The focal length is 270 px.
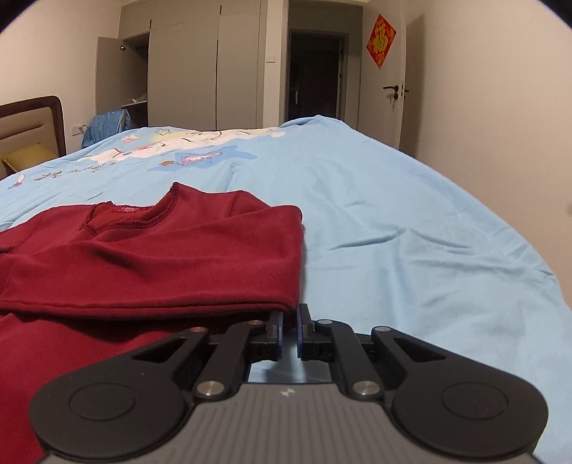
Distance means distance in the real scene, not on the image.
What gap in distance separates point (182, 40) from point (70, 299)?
302.5 centimetres

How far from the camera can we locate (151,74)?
2.142 meters

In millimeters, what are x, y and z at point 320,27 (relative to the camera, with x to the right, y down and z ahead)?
(429, -3048, 2720)

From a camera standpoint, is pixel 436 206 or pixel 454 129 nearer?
pixel 436 206

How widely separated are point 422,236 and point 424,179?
229 mm

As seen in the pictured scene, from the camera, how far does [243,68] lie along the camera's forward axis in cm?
218.4

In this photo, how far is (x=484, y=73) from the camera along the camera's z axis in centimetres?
103.8

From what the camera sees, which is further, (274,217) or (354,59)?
(354,59)

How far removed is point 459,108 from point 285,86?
1.696 meters

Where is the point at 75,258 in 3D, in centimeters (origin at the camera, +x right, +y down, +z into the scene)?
(-20.5, 1.1, 19.2)

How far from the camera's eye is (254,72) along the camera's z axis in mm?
2214

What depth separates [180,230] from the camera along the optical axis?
23.3cm

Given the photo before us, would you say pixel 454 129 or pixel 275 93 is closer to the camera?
pixel 454 129

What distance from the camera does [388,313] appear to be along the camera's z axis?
18.0 centimetres

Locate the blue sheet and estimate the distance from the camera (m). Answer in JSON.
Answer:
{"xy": [411, 232], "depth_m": 0.256}

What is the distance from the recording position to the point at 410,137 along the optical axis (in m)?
2.134

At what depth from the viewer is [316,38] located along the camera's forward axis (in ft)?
10.026

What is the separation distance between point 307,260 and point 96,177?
0.651 m
